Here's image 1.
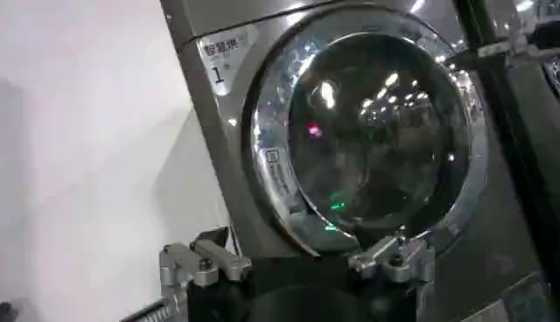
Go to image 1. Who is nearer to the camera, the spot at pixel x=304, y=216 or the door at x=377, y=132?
the spot at pixel x=304, y=216
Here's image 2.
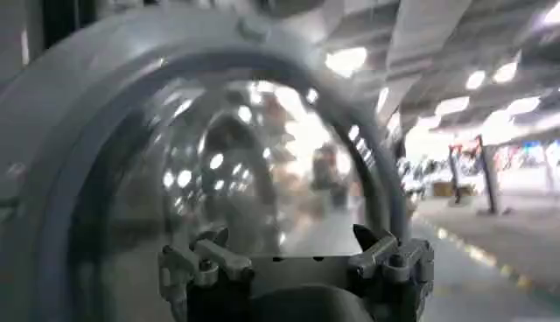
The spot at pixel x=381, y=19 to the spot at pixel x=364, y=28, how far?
31.6 cm
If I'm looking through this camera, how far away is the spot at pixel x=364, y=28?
541.0 cm
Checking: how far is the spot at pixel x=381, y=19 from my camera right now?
526.7 cm
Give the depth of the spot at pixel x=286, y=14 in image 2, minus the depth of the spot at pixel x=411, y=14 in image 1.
406.1 cm
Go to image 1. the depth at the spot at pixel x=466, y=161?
62.8 cm
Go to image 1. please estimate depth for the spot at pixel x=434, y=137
66.9 cm
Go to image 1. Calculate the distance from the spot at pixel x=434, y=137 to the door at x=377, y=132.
13.7 cm
